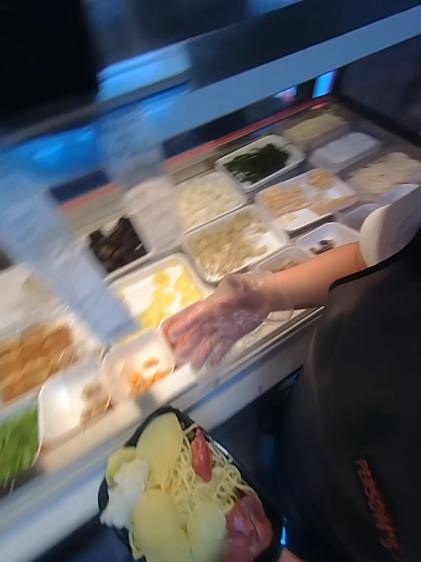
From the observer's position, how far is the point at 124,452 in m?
0.323

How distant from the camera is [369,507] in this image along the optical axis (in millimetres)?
225

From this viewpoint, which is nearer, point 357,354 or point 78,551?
point 357,354

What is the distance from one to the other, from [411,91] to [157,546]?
5.480 ft

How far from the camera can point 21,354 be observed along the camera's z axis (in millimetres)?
681

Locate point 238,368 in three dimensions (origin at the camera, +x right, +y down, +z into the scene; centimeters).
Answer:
(5.1, 15.9, 48.1)

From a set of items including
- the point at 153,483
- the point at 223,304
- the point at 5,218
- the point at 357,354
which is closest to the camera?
the point at 5,218

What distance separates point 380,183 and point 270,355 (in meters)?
0.760

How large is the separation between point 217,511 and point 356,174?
3.314 feet

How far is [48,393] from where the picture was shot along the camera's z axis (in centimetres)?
58.0

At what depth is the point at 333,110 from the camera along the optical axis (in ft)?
3.531

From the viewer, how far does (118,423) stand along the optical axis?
495 millimetres

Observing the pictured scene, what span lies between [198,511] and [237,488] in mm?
52

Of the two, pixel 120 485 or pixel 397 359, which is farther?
pixel 120 485

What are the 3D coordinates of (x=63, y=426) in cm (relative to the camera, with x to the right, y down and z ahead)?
(-30.1, 29.8, 53.9)

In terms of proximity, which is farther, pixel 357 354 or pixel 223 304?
pixel 223 304

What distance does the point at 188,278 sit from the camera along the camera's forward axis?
0.781m

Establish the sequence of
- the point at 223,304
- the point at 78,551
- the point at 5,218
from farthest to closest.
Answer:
the point at 78,551
the point at 223,304
the point at 5,218

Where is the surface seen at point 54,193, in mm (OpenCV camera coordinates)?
(-147, -83, 249)

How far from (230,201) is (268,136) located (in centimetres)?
36.3

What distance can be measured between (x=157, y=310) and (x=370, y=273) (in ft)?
1.857

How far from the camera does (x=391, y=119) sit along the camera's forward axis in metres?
1.252

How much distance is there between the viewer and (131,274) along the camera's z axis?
779 mm
